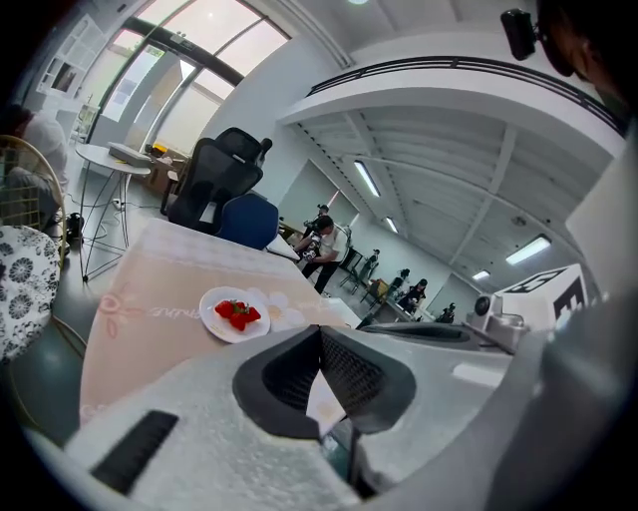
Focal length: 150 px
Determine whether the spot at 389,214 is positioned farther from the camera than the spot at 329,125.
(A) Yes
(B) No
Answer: A
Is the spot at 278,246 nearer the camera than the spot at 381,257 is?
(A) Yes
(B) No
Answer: A
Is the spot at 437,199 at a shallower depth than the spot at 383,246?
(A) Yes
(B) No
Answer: A
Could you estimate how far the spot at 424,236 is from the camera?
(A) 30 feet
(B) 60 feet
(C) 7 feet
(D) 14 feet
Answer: D
